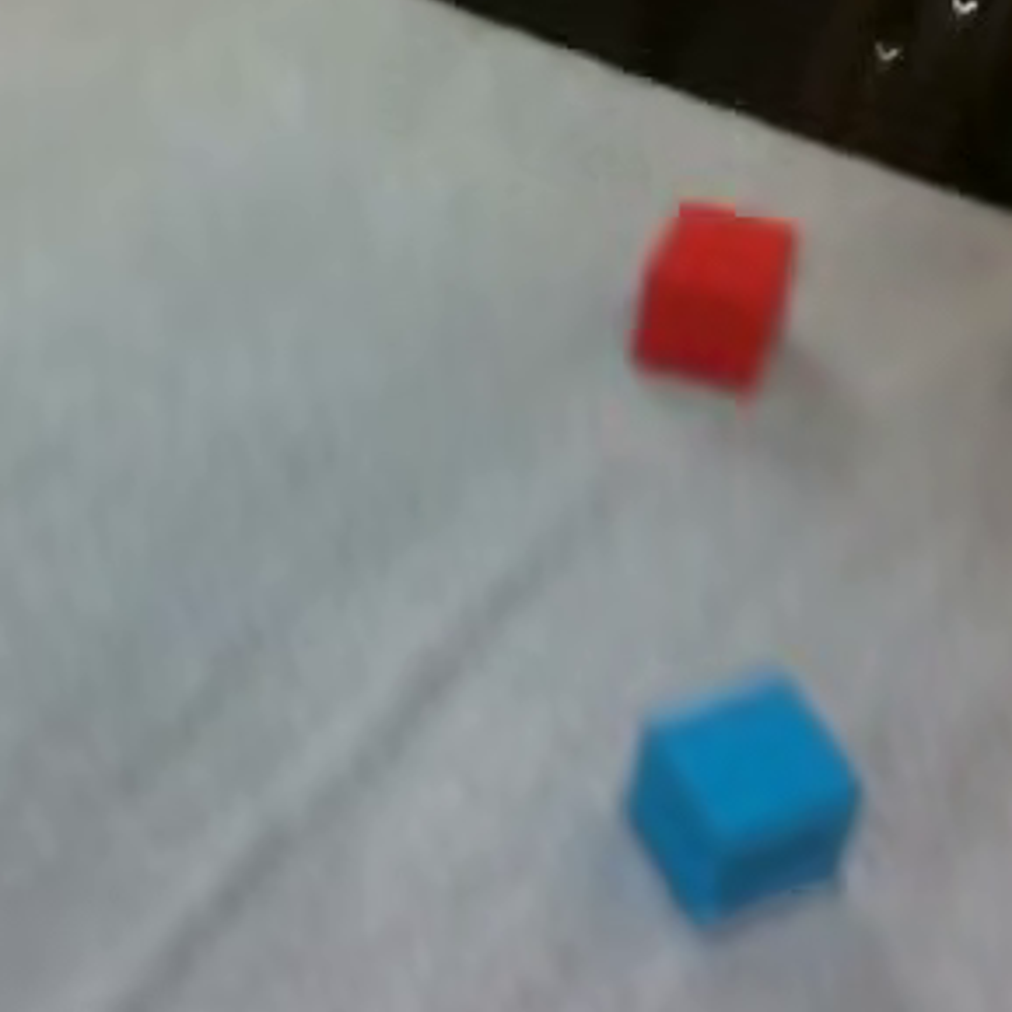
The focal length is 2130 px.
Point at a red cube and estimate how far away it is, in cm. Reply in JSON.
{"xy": [716, 295], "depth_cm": 64.7}
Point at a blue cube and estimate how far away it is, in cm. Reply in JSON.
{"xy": [747, 793], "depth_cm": 51.3}
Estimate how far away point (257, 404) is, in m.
0.654
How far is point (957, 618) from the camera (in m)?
0.601
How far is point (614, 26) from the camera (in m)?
1.643
